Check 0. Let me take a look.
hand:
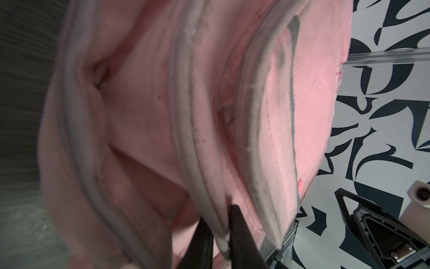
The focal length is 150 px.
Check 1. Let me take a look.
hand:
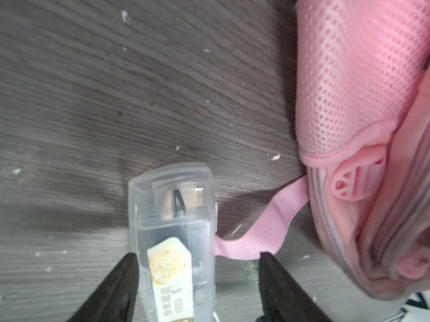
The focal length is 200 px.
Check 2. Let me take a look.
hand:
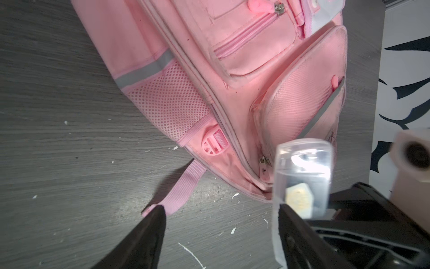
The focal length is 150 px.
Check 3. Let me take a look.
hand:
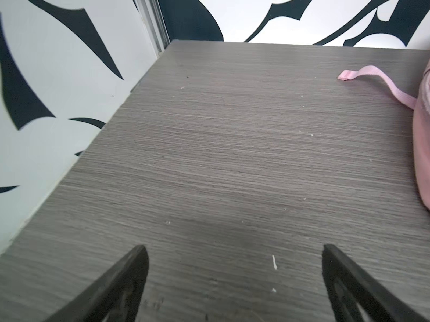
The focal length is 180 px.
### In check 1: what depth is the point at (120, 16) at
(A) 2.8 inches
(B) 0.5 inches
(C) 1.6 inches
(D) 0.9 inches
A

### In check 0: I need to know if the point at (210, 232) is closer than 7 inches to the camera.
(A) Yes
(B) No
A

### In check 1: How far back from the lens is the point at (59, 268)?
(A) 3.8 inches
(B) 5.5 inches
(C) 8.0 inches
A

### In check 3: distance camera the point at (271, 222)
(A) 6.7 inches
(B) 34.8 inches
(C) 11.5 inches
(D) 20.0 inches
A

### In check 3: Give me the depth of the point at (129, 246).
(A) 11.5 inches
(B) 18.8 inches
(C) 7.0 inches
C

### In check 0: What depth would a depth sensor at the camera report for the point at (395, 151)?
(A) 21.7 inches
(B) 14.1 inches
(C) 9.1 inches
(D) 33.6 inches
A

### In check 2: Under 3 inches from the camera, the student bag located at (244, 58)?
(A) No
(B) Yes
A

